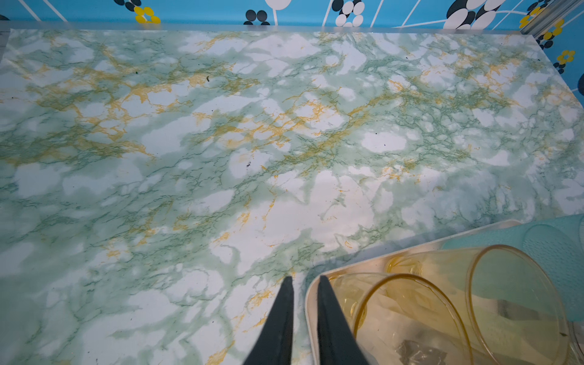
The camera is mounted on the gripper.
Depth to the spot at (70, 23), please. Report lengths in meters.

Approximately 0.337 m

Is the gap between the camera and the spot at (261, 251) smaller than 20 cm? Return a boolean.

False

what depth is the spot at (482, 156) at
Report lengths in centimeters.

Approximately 38.7 cm

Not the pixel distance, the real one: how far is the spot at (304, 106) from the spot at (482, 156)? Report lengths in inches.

Approximately 13.7 in

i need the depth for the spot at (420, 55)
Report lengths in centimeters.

Approximately 45.5 cm

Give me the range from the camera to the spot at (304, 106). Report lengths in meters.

Approximately 0.356 m

